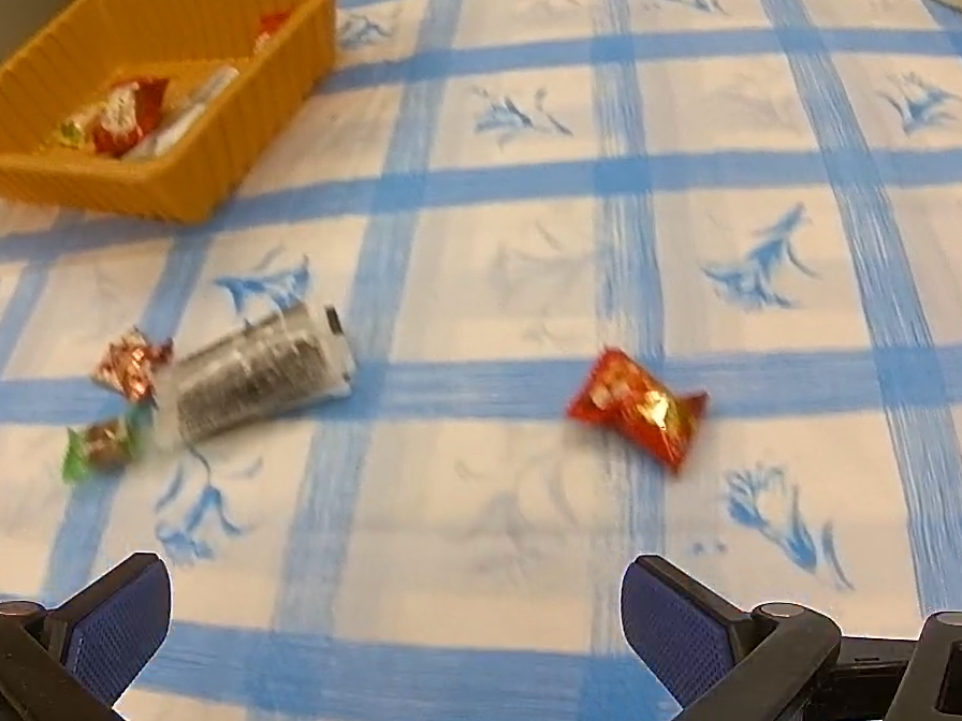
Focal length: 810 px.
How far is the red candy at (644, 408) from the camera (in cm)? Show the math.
Physical span ≈ 4.4 cm
Endpoints: (587, 379), (695, 435)
Span in pixels = √((695 − 587)² + (435 − 379)²) = 122 px
Distance = focal length × physical span / span in pixels = 810 × 4.4 / 122 = 29.2 cm
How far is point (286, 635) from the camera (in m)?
0.270
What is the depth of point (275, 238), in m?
0.400
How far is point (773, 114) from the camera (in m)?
0.359
